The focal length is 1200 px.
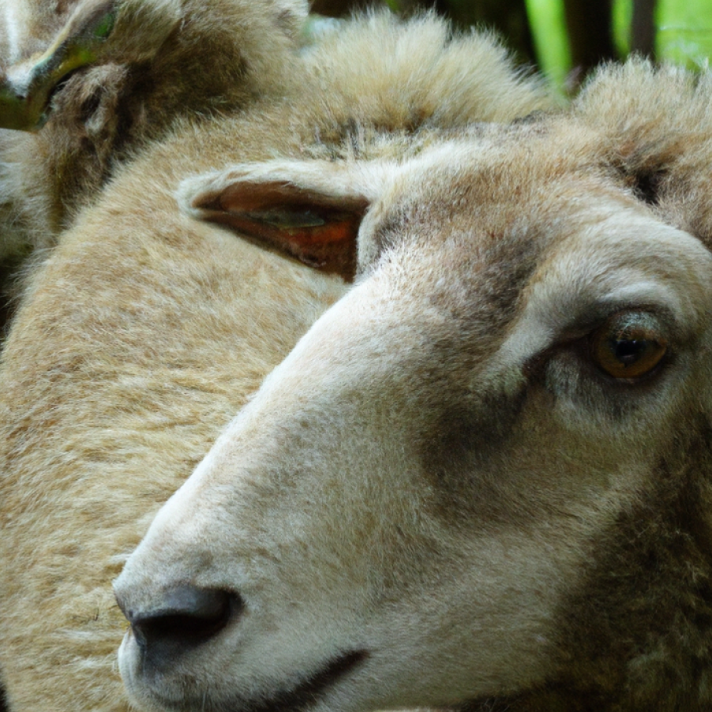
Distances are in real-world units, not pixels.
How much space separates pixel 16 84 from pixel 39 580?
1.30 metres

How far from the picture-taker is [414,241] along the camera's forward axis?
1964 millimetres

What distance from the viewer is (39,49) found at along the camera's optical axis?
3508 mm

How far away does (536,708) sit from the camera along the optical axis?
200 cm

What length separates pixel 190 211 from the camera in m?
2.37

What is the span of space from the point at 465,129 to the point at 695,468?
977 millimetres

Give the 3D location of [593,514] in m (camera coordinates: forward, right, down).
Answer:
(1.82, 0.37, 0.24)

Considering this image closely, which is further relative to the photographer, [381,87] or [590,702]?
[381,87]

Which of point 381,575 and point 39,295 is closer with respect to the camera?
point 381,575

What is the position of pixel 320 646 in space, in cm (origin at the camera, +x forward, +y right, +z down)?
(174, -5, 42)

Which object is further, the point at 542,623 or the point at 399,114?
the point at 399,114

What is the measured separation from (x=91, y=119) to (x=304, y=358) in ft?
6.58

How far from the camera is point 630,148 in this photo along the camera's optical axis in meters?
2.10

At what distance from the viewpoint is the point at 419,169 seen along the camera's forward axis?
82.4 inches

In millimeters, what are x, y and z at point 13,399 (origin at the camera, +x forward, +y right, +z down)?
(3262, -921, 118)

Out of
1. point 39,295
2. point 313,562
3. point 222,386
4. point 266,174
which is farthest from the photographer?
point 39,295

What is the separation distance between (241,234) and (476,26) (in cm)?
217

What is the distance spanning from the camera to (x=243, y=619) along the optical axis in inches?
66.9

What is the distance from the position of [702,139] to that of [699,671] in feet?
3.00

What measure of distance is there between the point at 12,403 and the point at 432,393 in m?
1.78

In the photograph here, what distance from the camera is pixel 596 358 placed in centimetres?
181

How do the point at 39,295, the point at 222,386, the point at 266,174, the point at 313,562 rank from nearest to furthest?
the point at 313,562 → the point at 266,174 → the point at 222,386 → the point at 39,295

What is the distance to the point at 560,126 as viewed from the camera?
2.20m
